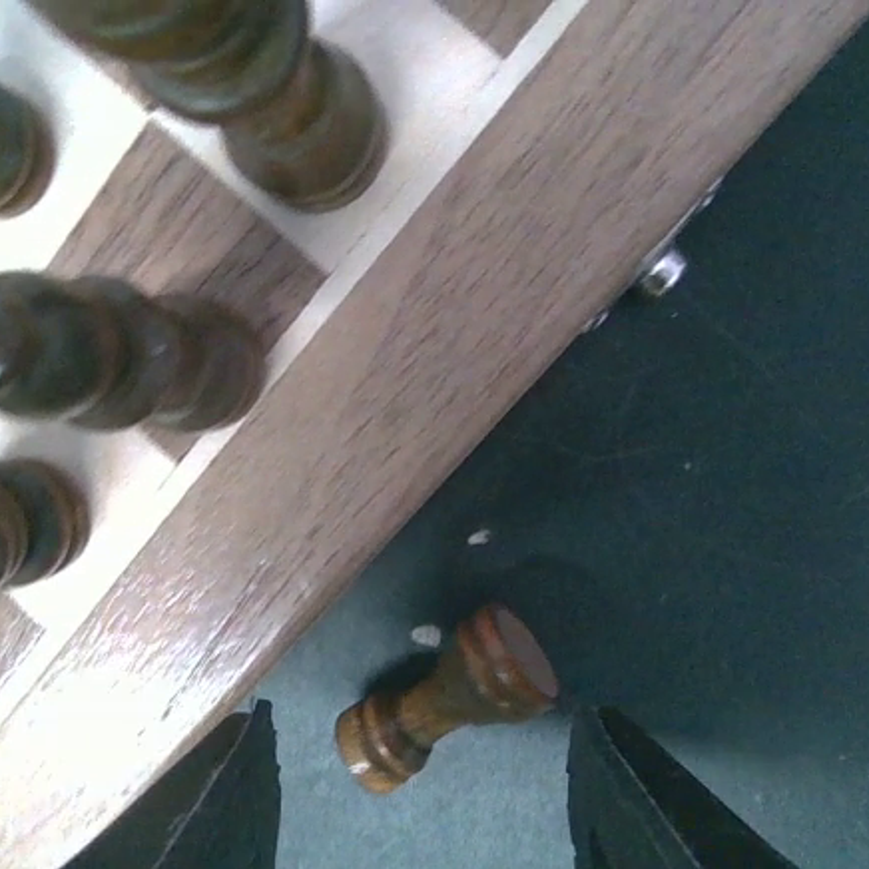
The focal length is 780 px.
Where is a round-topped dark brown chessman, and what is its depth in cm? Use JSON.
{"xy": [495, 678], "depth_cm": 10.4}
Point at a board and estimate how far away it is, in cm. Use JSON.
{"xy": [561, 128], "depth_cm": 8.6}
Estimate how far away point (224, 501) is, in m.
0.098
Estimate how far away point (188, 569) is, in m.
0.100
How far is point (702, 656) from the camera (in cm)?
11.3
